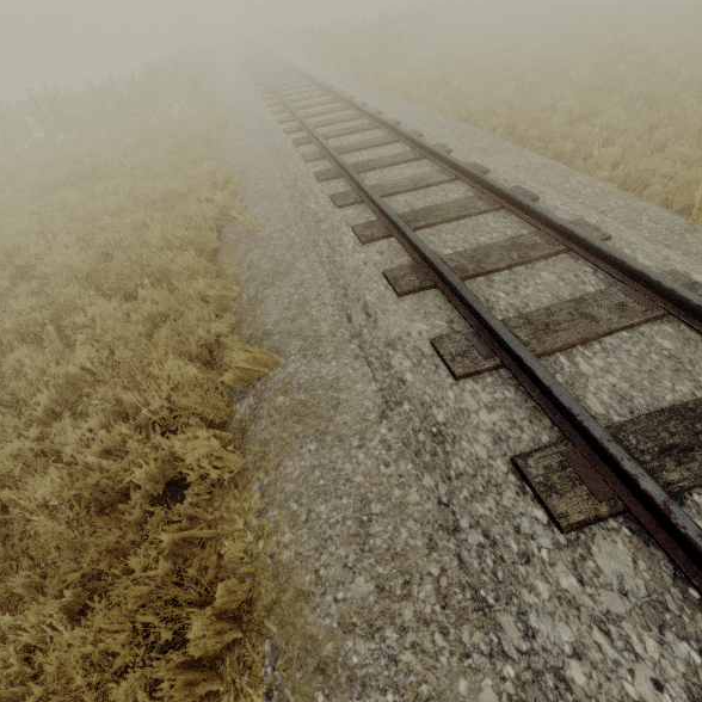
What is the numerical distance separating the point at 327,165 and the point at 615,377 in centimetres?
615

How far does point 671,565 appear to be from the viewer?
206 centimetres

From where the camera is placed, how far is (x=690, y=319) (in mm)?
3173

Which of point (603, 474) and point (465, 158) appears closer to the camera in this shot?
point (603, 474)

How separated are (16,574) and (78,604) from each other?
630 mm

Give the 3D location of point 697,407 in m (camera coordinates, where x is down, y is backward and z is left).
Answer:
(0.37, -2.63, -2.31)

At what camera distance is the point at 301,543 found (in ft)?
8.22

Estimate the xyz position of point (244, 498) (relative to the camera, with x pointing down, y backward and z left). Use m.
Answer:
(1.15, -3.01, 0.84)

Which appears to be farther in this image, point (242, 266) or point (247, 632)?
point (242, 266)

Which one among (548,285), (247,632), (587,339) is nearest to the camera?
(247,632)

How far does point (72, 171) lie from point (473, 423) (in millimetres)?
11775

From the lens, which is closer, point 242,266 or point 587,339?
point 587,339

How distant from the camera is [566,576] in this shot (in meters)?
2.07

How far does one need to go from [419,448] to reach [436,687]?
1285 mm

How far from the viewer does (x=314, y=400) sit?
328 centimetres

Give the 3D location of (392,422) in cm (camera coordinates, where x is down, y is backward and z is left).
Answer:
(56, -304, -32)

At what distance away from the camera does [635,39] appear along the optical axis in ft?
45.5

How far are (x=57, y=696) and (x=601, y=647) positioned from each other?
2949 mm

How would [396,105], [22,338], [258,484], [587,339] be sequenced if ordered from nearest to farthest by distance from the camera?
1. [258,484]
2. [587,339]
3. [22,338]
4. [396,105]

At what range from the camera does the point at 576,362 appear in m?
3.08

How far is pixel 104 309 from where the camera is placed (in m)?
4.68
